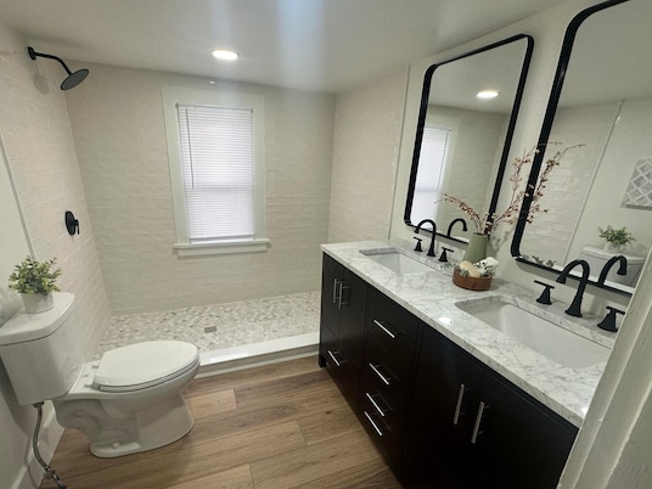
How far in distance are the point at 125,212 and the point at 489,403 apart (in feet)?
9.17

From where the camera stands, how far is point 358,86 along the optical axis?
265 cm

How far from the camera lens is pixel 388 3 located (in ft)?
4.34

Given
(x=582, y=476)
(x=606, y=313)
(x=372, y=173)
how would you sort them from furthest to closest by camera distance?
(x=372, y=173) > (x=606, y=313) > (x=582, y=476)

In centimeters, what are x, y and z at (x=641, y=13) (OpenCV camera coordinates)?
(103, -75, 113)

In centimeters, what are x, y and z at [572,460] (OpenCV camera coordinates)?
(39, 34, 49)

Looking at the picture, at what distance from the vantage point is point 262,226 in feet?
9.90

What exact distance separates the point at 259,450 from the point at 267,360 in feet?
2.41

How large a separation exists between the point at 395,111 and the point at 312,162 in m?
1.02

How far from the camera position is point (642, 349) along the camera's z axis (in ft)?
1.28

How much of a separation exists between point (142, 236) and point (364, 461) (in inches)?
95.6

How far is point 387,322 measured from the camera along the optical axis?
1452mm

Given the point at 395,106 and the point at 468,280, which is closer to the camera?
the point at 468,280

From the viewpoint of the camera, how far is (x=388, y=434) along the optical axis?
1.48m

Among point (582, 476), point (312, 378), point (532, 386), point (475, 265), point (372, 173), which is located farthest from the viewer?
point (372, 173)

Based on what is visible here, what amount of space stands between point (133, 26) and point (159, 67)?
773mm

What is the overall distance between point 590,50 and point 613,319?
99 cm

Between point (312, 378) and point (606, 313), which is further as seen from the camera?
point (312, 378)

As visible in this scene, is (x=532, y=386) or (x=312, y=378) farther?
(x=312, y=378)

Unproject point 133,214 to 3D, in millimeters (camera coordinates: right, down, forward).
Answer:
(-1666, -248, 2519)

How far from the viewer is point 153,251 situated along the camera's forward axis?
2673 mm

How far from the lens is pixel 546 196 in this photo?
1.41 meters

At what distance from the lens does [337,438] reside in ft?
5.49
